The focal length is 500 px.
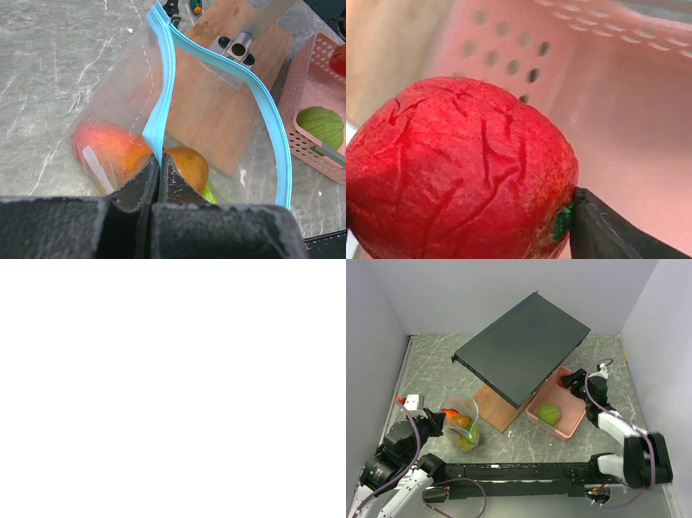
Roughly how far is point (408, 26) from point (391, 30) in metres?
0.02

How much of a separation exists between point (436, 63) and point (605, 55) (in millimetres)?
88

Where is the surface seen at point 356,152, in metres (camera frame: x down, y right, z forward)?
(0.006, -0.044, 0.132)

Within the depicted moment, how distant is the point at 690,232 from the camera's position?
0.22 metres

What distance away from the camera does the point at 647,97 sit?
242mm

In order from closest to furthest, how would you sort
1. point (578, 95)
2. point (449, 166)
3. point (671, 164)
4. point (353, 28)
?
point (449, 166), point (671, 164), point (578, 95), point (353, 28)

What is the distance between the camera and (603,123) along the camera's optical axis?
0.833 ft

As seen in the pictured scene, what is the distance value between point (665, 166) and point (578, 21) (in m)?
0.08

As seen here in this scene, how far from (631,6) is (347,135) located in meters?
0.25

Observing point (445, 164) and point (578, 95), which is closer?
point (445, 164)

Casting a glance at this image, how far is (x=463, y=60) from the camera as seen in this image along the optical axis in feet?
0.74

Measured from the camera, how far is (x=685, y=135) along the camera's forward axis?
228 millimetres

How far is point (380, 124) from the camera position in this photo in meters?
0.13

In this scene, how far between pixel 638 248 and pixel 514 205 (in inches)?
1.37

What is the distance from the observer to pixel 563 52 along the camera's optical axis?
0.26 metres

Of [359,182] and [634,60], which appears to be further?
[634,60]

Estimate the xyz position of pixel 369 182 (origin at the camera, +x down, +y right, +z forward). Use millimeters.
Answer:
(14, -39, 126)

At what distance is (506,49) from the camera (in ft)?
0.78

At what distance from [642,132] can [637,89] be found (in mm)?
21

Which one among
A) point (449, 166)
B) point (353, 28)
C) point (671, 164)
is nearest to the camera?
point (449, 166)

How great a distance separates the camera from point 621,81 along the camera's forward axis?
251 millimetres

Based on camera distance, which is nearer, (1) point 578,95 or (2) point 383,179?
(2) point 383,179

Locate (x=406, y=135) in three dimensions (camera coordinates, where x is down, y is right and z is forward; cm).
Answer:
(0.1, -2.9, 12.6)
